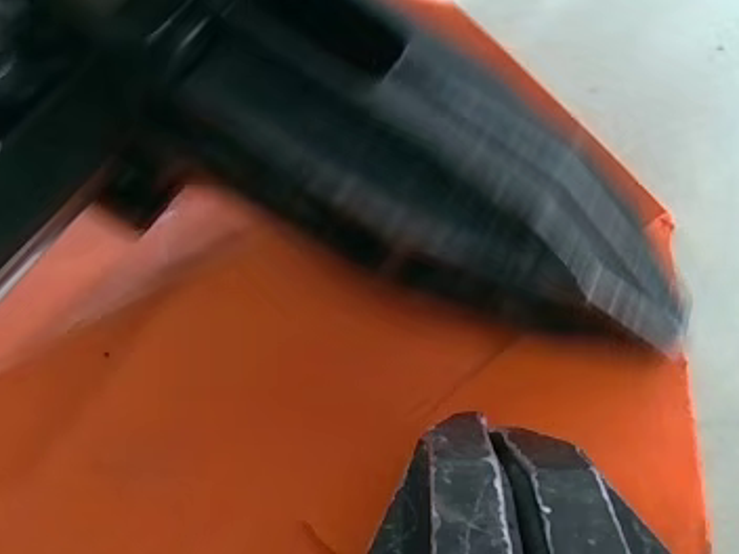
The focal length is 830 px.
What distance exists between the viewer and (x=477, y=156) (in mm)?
100

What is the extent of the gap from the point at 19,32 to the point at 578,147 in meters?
0.070

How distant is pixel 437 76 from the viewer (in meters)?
0.103

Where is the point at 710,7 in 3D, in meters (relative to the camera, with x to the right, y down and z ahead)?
(0.075, -0.059, 0.180)

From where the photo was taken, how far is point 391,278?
11.2 cm

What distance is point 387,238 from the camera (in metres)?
0.103

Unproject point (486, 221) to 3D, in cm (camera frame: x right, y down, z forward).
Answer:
(1.4, -0.7, 10.0)

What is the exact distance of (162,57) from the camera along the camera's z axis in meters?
0.100

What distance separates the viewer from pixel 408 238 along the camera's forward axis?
10.1 centimetres

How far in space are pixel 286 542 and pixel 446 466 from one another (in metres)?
0.027

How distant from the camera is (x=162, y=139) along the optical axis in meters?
0.108

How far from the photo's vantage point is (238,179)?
106 millimetres

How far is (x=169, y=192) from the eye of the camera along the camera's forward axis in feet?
0.390

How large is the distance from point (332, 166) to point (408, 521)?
0.148 feet

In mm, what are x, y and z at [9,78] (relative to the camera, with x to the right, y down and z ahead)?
(-43, -24, 104)

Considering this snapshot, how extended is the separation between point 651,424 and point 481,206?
3.6 centimetres

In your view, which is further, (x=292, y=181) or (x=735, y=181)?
(x=735, y=181)

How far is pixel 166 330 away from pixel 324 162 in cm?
3.6

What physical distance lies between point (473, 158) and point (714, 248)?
52mm

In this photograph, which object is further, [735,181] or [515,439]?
[735,181]
